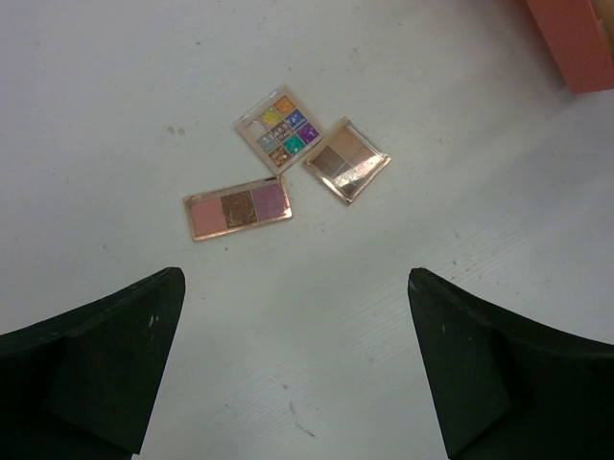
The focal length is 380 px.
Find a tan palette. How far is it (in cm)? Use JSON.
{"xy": [346, 160], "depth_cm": 39.6}
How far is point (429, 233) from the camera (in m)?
0.398
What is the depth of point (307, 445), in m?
0.378
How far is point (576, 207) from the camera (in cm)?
40.9
